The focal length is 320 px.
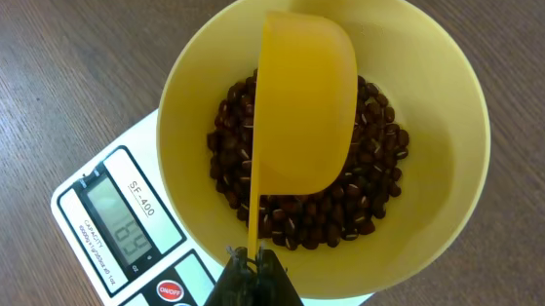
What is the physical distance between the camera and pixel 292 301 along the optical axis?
0.208ft

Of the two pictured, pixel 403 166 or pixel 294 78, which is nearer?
pixel 294 78

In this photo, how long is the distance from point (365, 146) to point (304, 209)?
41 millimetres

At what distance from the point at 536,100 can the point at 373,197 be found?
0.462ft

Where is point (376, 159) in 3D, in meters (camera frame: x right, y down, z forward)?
(0.048, 0.003, 0.149)

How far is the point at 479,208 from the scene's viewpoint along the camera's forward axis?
19.1 cm

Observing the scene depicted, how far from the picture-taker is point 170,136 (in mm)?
121

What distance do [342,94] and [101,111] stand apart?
0.175 meters

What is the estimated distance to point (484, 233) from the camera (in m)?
0.188

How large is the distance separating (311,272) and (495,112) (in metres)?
0.163

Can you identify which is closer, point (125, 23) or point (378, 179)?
point (378, 179)

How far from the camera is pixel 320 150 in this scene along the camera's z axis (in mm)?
106

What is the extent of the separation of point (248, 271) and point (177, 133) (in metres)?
0.068

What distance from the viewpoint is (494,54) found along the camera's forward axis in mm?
209

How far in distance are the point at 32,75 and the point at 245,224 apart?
0.197 meters

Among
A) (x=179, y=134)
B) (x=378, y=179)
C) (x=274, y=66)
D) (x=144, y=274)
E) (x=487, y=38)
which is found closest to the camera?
(x=274, y=66)

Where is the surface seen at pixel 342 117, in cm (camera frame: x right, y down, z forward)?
(2.3, -1.2, 10.6)

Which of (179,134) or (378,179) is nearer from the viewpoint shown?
(179,134)

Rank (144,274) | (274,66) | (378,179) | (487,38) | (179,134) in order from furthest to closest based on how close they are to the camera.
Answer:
(487,38) → (144,274) → (378,179) → (179,134) → (274,66)

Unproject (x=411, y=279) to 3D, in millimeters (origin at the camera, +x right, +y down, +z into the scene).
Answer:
(79, 72, 184)

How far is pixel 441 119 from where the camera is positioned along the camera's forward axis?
0.128 meters

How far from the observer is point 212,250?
0.358 feet

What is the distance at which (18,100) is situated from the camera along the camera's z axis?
0.702ft
